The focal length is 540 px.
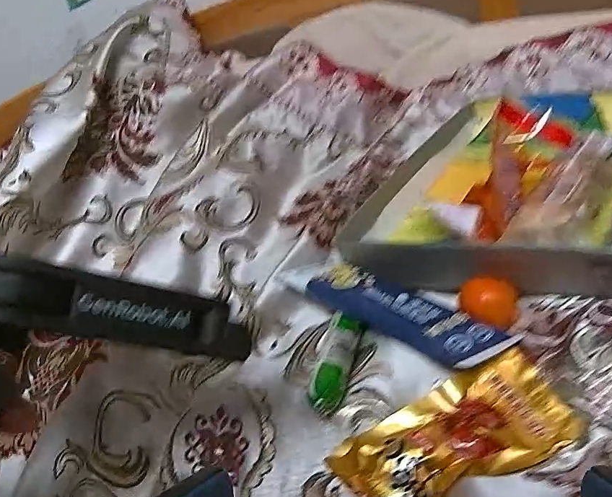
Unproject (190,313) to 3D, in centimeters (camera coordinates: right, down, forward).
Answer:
(-3.5, 1.9, 16.0)

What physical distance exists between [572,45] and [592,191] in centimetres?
27.8

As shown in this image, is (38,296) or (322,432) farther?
(322,432)

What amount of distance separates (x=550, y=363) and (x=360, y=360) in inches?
3.83

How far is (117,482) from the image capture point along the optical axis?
0.794 ft

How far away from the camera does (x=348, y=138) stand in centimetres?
58.2

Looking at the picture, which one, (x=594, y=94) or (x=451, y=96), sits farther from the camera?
(x=451, y=96)

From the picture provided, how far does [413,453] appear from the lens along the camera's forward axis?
0.717ft

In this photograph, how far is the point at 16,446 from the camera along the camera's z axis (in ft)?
0.979

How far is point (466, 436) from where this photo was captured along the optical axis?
21.6 centimetres

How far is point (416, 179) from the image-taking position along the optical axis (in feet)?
1.425

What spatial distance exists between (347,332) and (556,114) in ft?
0.997

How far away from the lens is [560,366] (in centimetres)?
22.2

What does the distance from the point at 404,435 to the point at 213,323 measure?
0.373 feet

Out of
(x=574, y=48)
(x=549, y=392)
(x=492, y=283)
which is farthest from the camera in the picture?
(x=574, y=48)

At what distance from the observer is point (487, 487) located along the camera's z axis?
0.194 metres

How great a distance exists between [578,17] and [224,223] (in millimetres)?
443

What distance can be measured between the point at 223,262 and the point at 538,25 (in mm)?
432

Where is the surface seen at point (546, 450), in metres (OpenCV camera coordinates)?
(0.099, 0.083, 0.197)

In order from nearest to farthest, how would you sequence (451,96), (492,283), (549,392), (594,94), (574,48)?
(549,392) < (492,283) < (594,94) < (574,48) < (451,96)

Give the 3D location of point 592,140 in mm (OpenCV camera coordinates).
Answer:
(199, -85, 342)

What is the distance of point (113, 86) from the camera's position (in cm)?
60.1
